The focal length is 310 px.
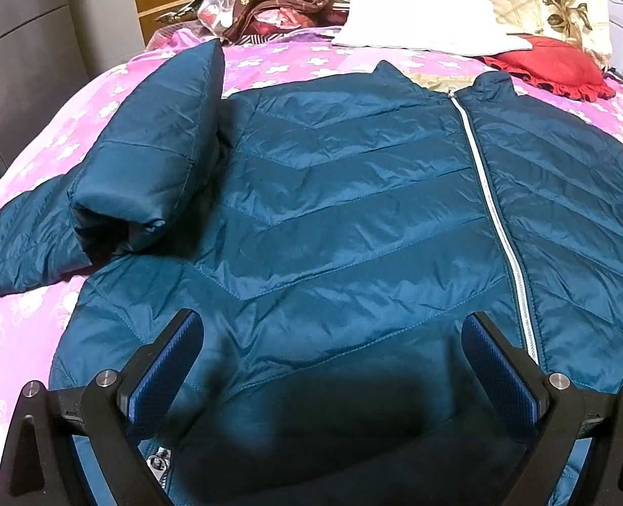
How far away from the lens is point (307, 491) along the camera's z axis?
0.318 ft

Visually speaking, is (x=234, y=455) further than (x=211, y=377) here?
No

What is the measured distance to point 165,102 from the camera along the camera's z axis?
0.597ft

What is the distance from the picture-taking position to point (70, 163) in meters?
0.325

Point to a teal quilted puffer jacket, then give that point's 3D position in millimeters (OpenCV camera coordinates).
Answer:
[346, 203], at (23, -33, 205)

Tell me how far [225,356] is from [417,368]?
0.297ft

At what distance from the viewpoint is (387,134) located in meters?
0.253

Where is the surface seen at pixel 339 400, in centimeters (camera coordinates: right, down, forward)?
(1.1, 6.4, 12.3)

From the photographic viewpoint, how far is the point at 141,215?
5.63 inches

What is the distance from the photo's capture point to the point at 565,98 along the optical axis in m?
0.381

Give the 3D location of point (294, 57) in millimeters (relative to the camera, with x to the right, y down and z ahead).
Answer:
(-37, -352, 484)

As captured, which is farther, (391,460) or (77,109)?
(77,109)

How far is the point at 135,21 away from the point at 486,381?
5.283 ft

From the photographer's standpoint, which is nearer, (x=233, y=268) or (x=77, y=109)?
(x=233, y=268)

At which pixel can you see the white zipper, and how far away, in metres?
(492, 213), 0.194 metres

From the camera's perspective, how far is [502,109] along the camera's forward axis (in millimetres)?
271

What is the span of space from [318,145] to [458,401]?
0.704ft

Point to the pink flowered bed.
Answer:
(33, 319)

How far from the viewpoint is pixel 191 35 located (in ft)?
2.102

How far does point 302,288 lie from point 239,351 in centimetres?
4.7
